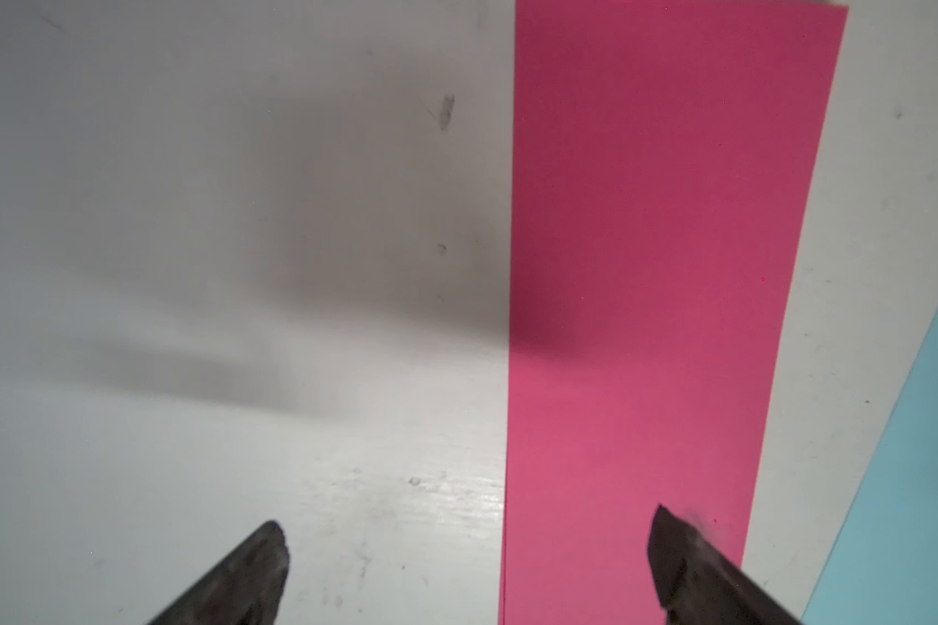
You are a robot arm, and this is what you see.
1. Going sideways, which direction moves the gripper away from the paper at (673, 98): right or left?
left
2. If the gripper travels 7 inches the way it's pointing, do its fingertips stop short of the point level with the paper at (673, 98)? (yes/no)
no
